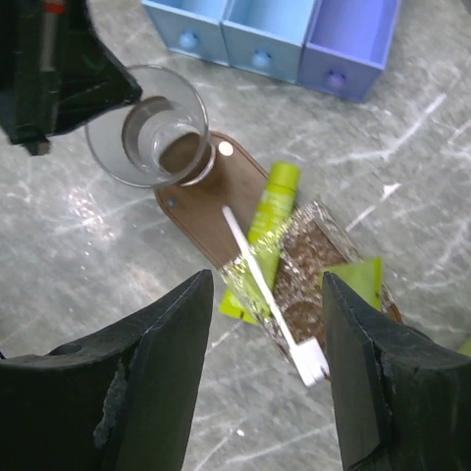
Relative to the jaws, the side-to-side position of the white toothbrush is 26 millimeters to the right.
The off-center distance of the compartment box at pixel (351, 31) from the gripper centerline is 83 millimeters to the right.
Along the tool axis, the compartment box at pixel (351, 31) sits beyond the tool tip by 360 millimeters.
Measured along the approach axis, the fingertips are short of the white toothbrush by 30 millimeters.
